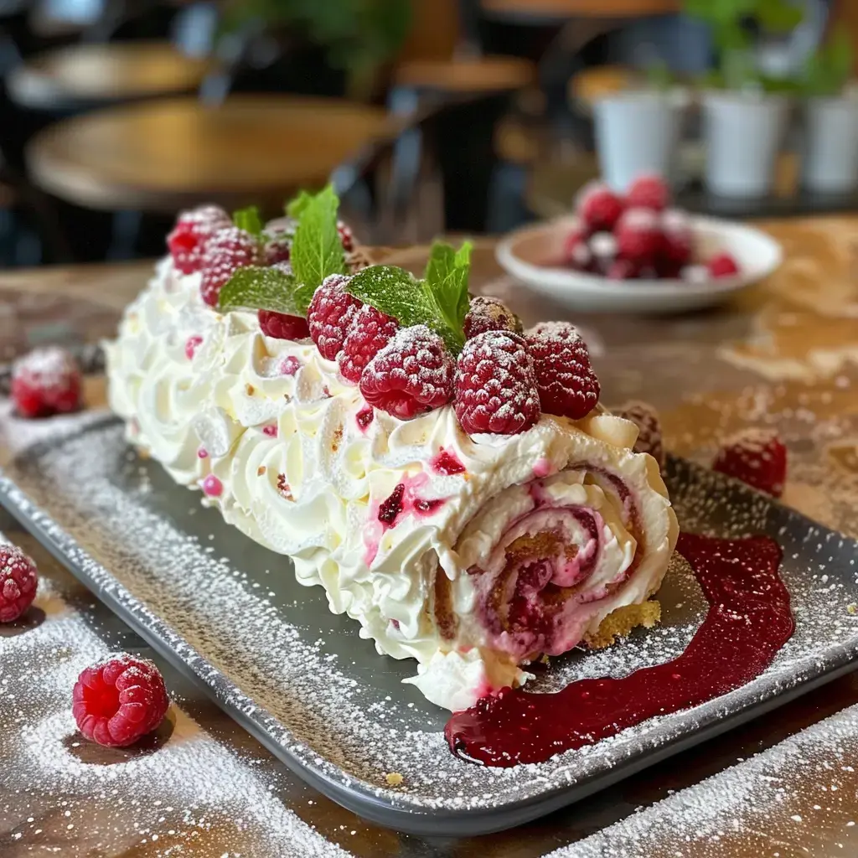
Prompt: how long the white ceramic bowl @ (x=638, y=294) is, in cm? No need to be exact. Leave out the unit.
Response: 13

